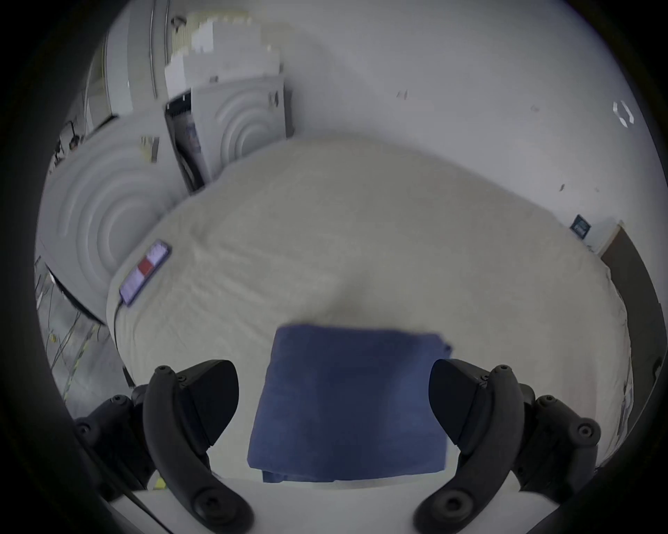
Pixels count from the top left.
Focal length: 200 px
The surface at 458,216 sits 43.6 centimeters from the camera.
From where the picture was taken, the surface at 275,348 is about 20.8 centimeters away.
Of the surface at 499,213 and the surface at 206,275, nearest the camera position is the surface at 206,275.
